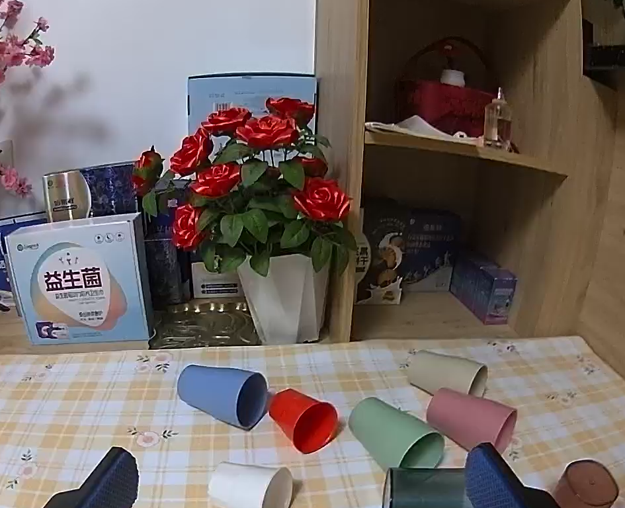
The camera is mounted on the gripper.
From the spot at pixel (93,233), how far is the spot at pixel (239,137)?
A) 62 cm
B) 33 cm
B
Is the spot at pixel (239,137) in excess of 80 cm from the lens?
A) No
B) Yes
A
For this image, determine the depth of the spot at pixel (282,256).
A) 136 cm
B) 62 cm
B
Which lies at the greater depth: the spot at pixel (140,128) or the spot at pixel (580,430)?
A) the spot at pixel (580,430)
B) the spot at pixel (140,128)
B
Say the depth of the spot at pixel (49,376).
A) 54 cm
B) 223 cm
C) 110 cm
A
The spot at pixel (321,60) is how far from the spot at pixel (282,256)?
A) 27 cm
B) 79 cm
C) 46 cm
C
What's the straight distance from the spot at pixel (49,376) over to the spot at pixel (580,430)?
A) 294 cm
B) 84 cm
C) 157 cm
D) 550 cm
B
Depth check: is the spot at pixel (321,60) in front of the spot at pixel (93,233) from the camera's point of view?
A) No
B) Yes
A
